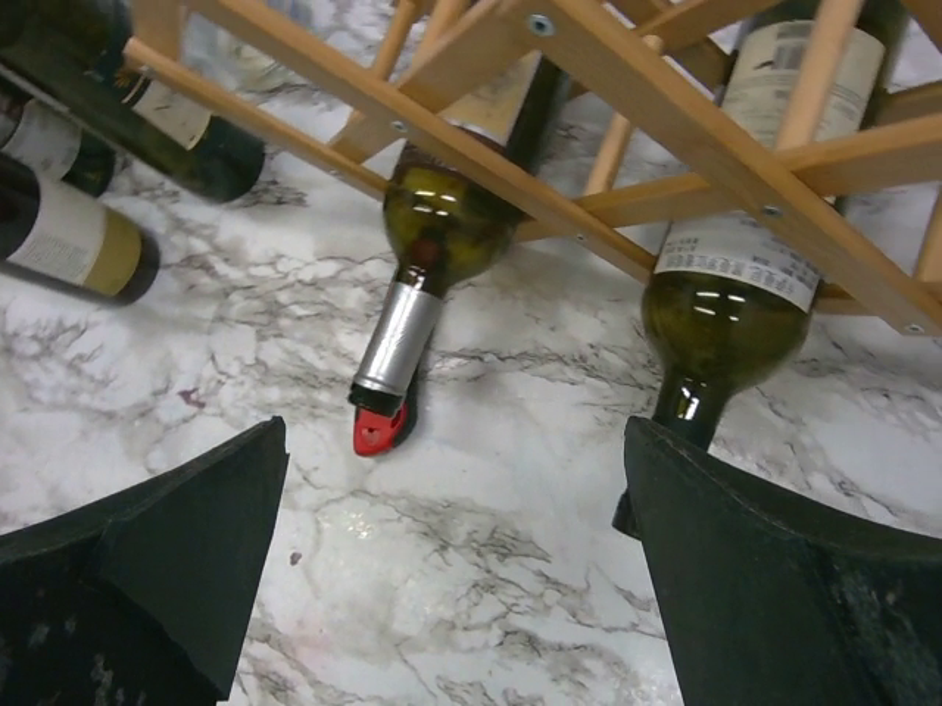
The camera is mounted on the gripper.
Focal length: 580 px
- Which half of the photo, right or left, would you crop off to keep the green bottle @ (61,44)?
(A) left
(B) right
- (B)
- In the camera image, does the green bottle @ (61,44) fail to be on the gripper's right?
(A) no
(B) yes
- (B)
